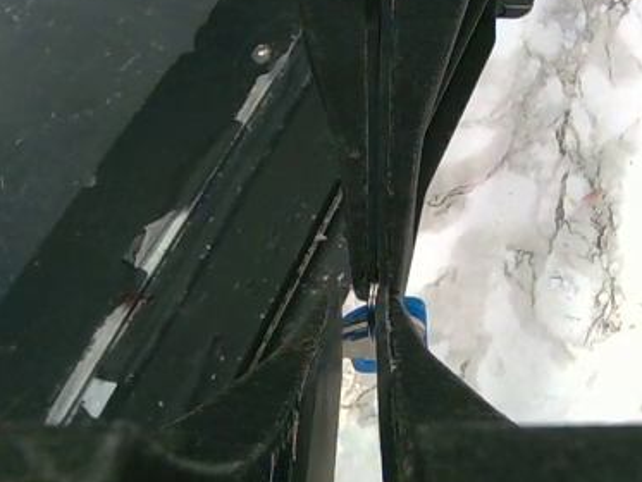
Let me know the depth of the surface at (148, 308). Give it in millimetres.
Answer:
322 mm or so.
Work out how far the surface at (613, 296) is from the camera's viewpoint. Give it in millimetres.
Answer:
290 mm from the camera.
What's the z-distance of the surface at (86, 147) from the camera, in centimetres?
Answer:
37.7 cm, roughly.
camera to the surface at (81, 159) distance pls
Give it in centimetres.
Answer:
Roughly 37.3 cm.
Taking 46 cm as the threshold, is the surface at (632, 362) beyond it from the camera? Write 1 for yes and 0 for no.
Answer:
0
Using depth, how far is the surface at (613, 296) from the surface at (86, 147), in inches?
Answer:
Estimated: 11.0 in.
